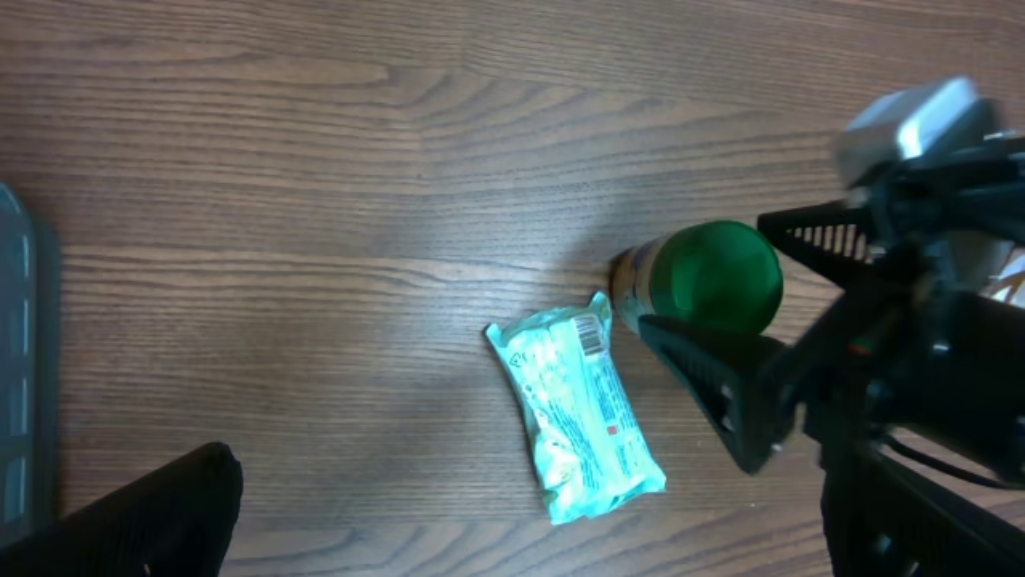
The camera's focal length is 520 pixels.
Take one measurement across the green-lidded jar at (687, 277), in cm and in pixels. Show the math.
Real span ≈ 9.8 cm
Edges: (612, 277), (782, 277)
Span in the image = 782 − 612 = 170 px
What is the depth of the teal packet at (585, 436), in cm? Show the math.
Real span ≈ 12.6 cm
Edges: (545, 311), (609, 511)
Span in the image = √((609 − 545)² + (511 − 311)²) = 210 px
Distance from the camera = focal length × real span / span in the image = 520 × 12.6 / 210 = 31.2 cm
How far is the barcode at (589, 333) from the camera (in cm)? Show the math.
Real span ≈ 2.4 cm
Edges: (585, 316), (595, 355)
Span in the image = √((595 − 585)² + (355 − 316)²) = 40 px
Distance from the camera = focal length × real span / span in the image = 520 × 2.4 / 40 = 31.2 cm
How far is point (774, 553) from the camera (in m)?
0.36
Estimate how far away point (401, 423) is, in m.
0.32
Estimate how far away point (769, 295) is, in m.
0.27
